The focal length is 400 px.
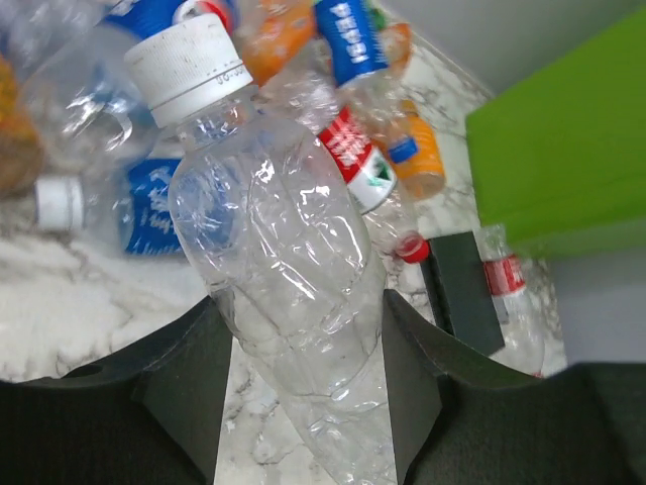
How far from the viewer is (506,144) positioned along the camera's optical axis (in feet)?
1.89

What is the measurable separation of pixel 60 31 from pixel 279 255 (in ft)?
0.77

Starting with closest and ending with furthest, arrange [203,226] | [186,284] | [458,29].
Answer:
[203,226], [186,284], [458,29]

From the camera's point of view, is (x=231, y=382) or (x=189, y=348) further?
(x=231, y=382)

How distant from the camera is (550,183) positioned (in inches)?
20.28

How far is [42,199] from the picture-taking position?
0.722 ft

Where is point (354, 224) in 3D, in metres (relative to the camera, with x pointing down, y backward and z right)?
(-0.008, -0.140, 0.010)

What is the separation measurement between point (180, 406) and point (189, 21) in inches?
3.91

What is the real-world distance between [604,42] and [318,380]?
572 millimetres

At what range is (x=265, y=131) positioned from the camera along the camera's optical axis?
0.12 m

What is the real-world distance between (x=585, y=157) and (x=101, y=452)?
0.57 m

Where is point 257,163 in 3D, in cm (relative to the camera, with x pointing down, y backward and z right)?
(-2.6, -12.2, -2.1)

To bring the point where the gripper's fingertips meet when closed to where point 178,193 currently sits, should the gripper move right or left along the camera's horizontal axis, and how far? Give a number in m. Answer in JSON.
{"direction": "left", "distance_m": 0.039}

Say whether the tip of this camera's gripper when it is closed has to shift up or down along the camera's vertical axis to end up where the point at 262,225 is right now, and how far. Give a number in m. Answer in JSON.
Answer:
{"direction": "up", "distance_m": 0.026}

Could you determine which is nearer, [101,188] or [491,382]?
[491,382]

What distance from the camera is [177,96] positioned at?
0.359 ft

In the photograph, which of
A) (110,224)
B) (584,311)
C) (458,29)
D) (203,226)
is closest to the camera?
(203,226)

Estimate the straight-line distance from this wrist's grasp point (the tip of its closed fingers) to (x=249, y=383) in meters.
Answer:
0.19

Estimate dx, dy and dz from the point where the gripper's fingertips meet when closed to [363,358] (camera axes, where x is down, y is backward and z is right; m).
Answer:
(0.023, 0.001, 0.021)

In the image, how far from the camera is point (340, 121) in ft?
1.09

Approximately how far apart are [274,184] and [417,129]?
35.8cm

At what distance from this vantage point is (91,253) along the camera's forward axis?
26.3 centimetres

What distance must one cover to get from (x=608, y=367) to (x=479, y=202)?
608 mm

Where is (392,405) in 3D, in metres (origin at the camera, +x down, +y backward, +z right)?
(0.048, -0.120, 0.020)

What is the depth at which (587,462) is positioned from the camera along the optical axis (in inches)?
1.43

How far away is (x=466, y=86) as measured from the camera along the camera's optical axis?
0.68 m

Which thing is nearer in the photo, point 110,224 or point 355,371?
point 355,371
